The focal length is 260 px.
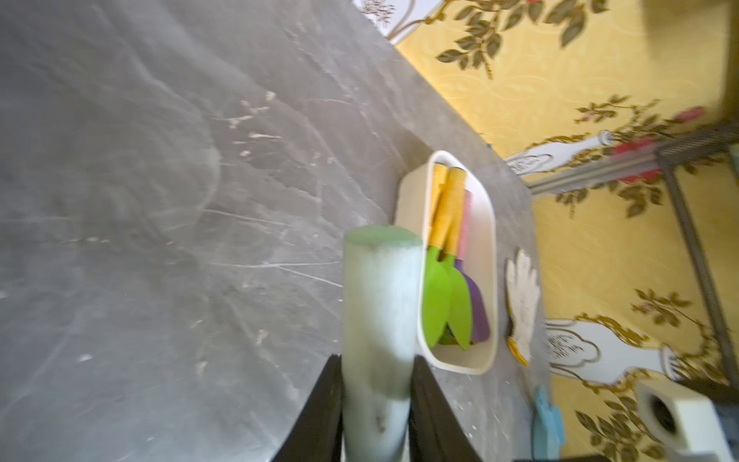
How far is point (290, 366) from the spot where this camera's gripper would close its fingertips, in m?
0.160

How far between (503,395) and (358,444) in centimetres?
48.6

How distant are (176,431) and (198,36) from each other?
287 millimetres

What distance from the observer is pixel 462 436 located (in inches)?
2.39

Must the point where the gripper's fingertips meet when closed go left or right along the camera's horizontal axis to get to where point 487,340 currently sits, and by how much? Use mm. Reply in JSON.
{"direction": "right", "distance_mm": 151}

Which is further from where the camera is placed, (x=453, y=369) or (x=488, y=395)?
(x=488, y=395)

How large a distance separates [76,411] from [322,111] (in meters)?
0.292

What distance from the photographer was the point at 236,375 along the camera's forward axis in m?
0.196

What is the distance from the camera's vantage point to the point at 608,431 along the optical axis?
1.834 ft

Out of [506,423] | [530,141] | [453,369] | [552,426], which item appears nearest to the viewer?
[453,369]

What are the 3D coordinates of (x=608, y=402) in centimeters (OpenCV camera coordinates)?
(53.0, 37.2, 57.2)

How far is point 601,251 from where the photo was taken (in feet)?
2.163

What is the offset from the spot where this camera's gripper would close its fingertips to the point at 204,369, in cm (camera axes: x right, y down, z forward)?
(-11.9, 4.7, 8.9)

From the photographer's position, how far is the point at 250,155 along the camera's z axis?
0.771 feet

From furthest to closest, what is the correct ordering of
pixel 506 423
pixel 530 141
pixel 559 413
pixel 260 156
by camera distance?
pixel 530 141, pixel 559 413, pixel 506 423, pixel 260 156

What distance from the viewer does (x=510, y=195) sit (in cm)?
65.2

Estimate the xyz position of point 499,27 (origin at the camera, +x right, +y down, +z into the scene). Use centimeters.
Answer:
(21.0, -30.0, 41.9)

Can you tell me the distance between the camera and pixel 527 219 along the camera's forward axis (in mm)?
702

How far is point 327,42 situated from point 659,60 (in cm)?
57.0

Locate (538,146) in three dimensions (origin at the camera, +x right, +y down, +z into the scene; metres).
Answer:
(0.431, -0.186, 0.662)

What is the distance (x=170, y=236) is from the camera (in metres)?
0.186

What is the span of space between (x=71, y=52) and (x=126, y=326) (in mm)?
172

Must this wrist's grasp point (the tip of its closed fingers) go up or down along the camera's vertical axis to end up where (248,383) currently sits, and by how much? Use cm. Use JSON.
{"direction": "down", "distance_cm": 6.6}

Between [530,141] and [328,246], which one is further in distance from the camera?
[530,141]

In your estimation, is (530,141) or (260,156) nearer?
(260,156)

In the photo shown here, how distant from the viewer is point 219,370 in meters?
0.190

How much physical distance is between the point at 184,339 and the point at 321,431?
0.559 feet
